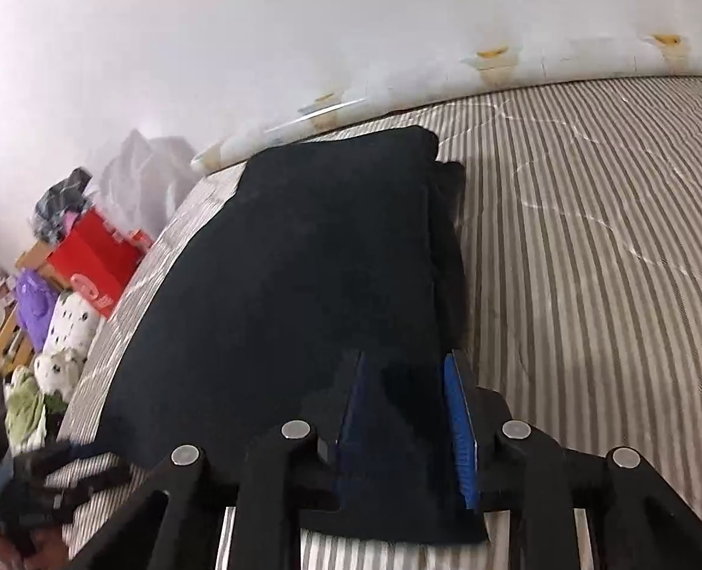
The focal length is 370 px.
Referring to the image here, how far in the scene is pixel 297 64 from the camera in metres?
0.486

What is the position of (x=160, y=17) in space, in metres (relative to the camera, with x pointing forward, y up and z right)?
(0.449, 0.448, -0.357)

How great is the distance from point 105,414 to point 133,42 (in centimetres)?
64.1

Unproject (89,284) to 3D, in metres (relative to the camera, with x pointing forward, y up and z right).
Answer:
(0.729, -0.009, -0.641)

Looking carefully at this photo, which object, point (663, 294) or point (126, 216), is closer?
point (663, 294)

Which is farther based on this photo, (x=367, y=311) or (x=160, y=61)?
(x=160, y=61)

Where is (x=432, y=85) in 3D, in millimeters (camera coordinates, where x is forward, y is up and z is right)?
(415, 257, 98)

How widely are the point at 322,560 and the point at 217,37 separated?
66.3cm

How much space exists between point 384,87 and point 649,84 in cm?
35.7

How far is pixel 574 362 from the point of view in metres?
0.171

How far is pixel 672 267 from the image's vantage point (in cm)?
16.9

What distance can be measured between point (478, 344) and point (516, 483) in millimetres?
148

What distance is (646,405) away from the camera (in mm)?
135

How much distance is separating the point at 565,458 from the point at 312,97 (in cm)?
57.6

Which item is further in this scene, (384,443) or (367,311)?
(367,311)

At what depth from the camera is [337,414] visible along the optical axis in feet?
0.288

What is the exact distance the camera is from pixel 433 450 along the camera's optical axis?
0.394 feet

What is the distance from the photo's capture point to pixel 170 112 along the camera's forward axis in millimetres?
608

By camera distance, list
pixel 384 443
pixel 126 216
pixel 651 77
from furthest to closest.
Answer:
pixel 126 216 > pixel 651 77 > pixel 384 443

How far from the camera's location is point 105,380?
0.382 metres

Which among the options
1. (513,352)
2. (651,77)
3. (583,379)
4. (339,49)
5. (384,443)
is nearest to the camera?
(384,443)

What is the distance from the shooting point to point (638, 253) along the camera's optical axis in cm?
18.7

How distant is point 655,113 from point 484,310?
30.9 cm
